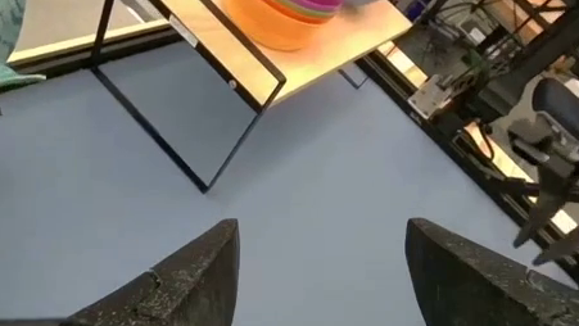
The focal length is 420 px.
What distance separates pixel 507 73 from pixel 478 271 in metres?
0.704

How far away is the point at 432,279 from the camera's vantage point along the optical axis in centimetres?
9.1

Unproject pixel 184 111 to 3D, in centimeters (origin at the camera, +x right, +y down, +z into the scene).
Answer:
(-13.2, -6.5, 52.2)

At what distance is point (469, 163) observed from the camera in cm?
76.6

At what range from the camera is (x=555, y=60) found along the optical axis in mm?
647

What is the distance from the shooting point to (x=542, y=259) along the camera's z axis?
1.244 ft

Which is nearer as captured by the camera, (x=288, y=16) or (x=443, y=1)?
(x=288, y=16)

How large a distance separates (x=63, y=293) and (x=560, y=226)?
791 mm

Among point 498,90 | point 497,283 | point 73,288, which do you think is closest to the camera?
point 497,283

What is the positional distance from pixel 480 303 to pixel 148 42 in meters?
0.550

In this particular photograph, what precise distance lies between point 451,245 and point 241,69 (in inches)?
12.69

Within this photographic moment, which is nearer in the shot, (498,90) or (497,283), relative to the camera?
(497,283)

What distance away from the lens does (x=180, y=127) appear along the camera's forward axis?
50.3 cm

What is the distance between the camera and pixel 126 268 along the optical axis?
1.237 feet

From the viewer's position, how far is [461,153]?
77.2 centimetres

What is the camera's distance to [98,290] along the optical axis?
13.97 inches

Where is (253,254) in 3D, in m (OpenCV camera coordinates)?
(-0.039, 0.100, 0.452)

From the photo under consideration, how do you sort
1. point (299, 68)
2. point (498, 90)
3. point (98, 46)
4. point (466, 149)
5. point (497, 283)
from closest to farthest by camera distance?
point (497, 283)
point (299, 68)
point (98, 46)
point (498, 90)
point (466, 149)

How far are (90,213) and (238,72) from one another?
7.58 inches

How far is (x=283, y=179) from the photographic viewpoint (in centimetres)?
53.9

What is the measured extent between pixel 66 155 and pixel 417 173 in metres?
0.523

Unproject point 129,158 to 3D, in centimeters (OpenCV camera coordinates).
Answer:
(-17.2, -0.5, 44.4)

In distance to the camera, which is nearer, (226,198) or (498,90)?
(226,198)
